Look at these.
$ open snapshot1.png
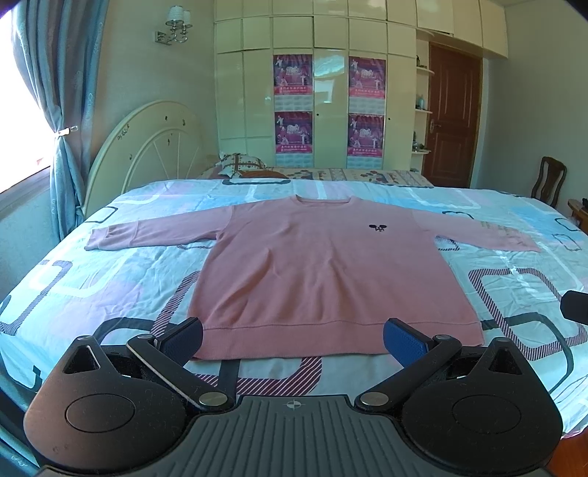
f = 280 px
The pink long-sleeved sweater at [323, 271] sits 1.6 feet from the camera.
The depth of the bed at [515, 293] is 1.4 feet.
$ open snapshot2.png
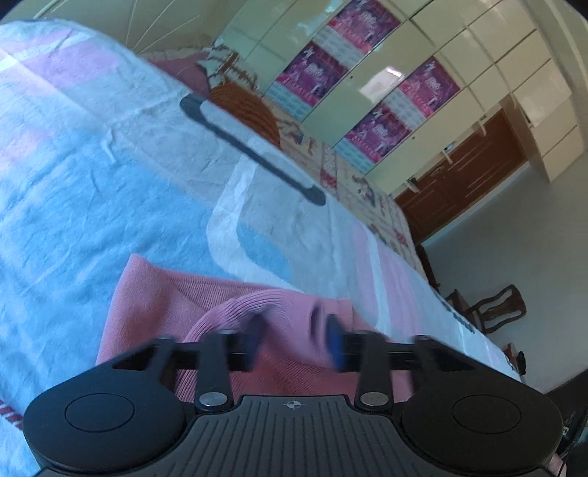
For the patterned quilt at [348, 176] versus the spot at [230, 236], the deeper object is the patterned quilt at [348, 176].
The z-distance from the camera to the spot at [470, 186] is 9.3 feet.
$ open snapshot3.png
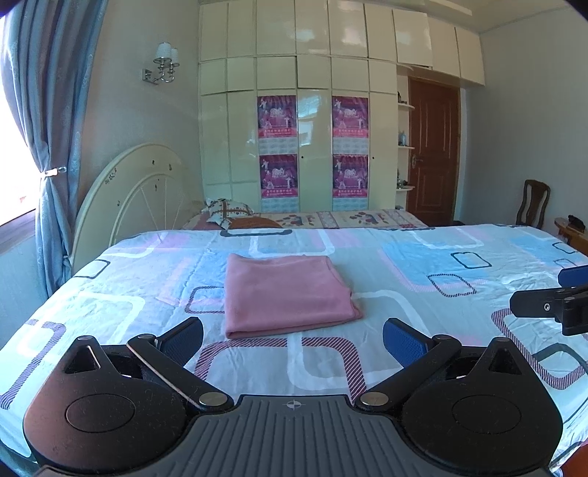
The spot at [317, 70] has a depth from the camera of 7.6 feet.
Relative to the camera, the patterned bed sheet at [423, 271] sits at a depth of 2.2 feet.
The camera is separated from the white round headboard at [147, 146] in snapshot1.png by 4.3 feet.
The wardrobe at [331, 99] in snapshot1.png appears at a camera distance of 8.0 feet.
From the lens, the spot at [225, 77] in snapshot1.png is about 7.6 feet away.
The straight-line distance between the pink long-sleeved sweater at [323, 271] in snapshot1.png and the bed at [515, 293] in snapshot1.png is 1.3 feet.
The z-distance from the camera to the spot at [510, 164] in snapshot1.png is 8.0 feet.
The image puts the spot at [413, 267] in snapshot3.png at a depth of 2.3 feet.
